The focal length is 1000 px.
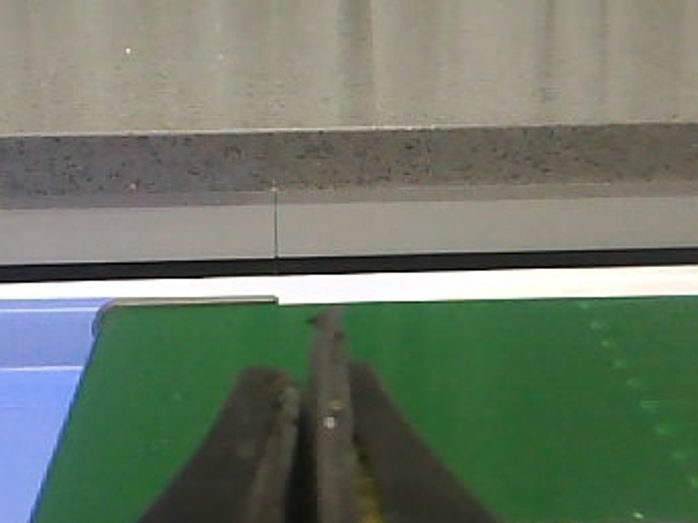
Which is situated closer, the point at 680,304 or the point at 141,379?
the point at 141,379

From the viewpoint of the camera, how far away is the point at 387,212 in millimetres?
613

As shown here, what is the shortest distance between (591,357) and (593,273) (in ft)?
0.778

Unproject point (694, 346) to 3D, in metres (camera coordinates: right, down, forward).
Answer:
(0.137, 0.034, 0.409)

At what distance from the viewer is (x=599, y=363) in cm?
39.8

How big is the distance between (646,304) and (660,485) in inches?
5.10

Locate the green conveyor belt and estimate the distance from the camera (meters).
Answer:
(625,410), 0.367 meters

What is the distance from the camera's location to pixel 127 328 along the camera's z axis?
1.376 ft

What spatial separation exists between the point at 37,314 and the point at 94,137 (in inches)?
4.83

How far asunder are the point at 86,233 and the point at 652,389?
0.360 metres

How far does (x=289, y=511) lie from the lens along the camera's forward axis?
0.324 ft

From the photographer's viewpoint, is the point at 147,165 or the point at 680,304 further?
the point at 147,165

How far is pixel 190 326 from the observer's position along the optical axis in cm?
42.3

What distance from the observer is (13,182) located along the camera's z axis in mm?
585

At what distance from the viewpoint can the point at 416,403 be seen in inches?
14.67

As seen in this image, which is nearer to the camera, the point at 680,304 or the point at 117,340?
the point at 117,340

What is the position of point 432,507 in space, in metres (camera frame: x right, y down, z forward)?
(0.007, 0.020, 0.085)

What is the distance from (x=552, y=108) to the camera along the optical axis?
624mm
